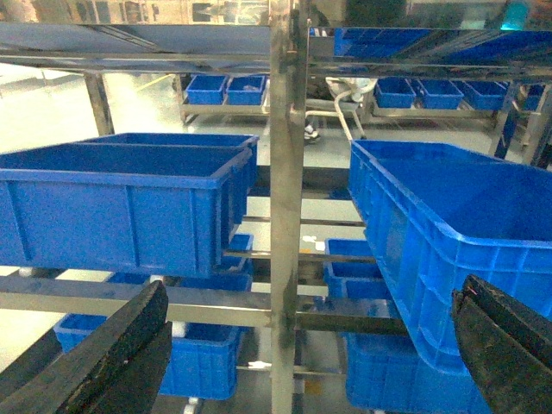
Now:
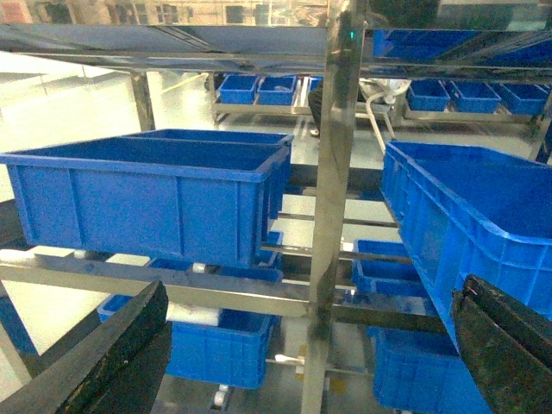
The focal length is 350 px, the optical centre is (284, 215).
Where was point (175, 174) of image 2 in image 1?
[125, 183]
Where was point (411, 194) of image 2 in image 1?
[375, 194]
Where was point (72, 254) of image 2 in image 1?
[17, 272]
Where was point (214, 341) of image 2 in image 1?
[181, 353]
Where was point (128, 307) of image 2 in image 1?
on the gripper
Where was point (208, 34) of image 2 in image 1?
[150, 33]
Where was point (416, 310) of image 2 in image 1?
[379, 312]
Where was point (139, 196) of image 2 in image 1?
[87, 207]
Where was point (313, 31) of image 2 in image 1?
[258, 30]
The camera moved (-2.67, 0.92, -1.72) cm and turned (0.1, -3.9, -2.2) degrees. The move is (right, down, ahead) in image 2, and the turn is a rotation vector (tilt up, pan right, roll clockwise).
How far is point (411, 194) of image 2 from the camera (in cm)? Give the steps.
In image 1: (375, 194)
Lens distortion: small
Corrected for the turn = (375, 194) rotated by (-0.1, 3.9, 2.2) degrees = (402, 198)
Parallax in x = 402 - 411 = -9 px, too small to triangulate
Depth ≈ 67.9 cm
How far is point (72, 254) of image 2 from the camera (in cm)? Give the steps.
In image 1: (17, 272)
Lens distortion: small
Corrected for the turn = (17, 272) rotated by (-0.1, 3.9, 2.2) degrees = (51, 261)
Parallax in x = 51 - 72 = -21 px
Pixels from centre = 51 - 284 = -233 px
Depth = (focal length · move right - pixels from centre · move ahead) / parallax = (350 · (-2.67) - (-233) · (-1.72)) / (-21) = (-934.5 - 400.76) / (-21) = -1335.26 / (-21) = 63.6 cm
